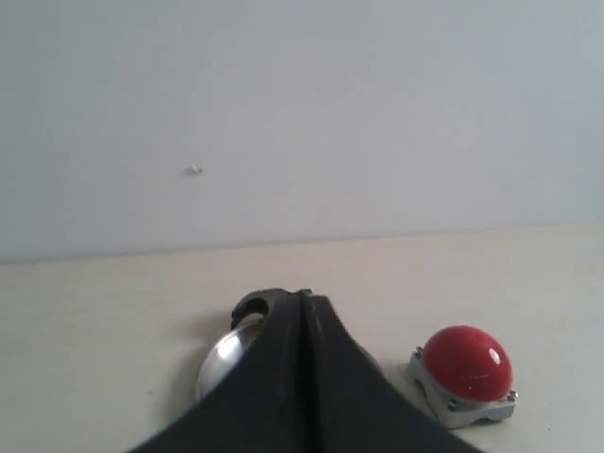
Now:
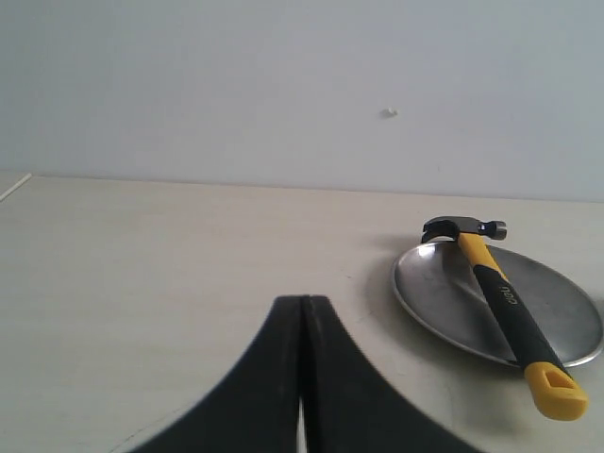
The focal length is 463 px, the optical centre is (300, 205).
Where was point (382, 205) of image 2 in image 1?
[195, 268]
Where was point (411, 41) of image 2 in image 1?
[209, 99]
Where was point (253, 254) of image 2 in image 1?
[28, 380]
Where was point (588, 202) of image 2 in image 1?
[390, 235]
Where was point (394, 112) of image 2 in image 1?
[199, 170]
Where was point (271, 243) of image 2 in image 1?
[54, 355]
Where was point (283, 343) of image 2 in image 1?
on the gripper
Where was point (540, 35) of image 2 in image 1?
[337, 92]
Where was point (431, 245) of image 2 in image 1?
[238, 334]
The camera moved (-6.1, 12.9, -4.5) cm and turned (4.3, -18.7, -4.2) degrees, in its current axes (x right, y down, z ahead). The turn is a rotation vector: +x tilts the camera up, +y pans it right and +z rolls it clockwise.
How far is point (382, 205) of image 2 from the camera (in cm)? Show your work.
Match in image 1: (195, 268)
Lens distortion: small
Corrected for the turn = (195, 268) rotated by (-4.3, 18.7, 4.2) degrees = (342, 300)
Shift in y = 300 - 205 = 95 px
Pixels from centre = 300 - 205 = 95 px
Depth = (focal length × move down - pixels from centre × move ahead) / shift = (463 × 12.9 - 95 × (-4.5)) / 95 = (5972.7 - (-427.5)) / 95 = 6400.2 / 95 = 67.4 cm
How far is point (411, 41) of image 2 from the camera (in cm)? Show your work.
Match in image 1: (209, 99)
Lens distortion: small
Corrected for the turn = (209, 99) rotated by (-4.3, 18.7, 4.2) degrees = (368, 135)
Shift in y = 135 - 41 = 94 px
Pixels from centre = 135 - 205 = -70 px
Depth = (focal length × move down - pixels from centre × move ahead) / shift = (463 × 12.9 - (-70) × (-4.5)) / 94 = (5972.7 - 315) / 94 = 5657.7 / 94 = 60.2 cm
